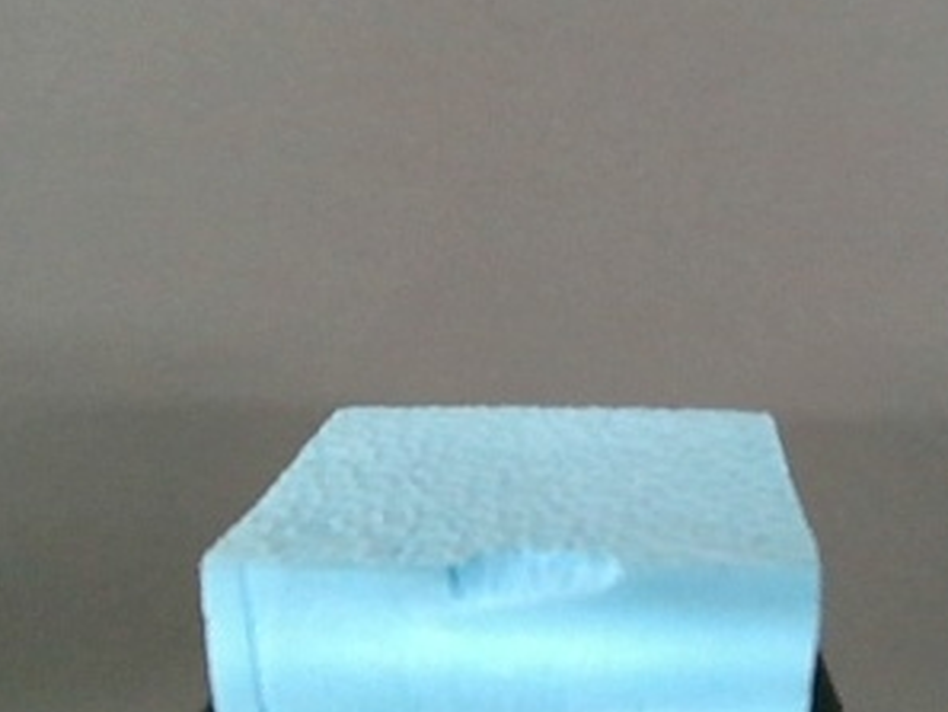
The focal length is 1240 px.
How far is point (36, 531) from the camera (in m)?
0.318
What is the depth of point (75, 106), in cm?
30.3
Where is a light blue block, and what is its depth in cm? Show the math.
Position in the image: (512, 636)
Edge pixels: (215, 702), (809, 702)
Size in pixels = 809 - 215 = 594 px
Physical size ≈ 5.6 cm
Depth = focal length · physical size / size in pixels = 1240 · 5.6 / 594 = 11.7 cm
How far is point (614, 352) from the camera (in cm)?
31.4
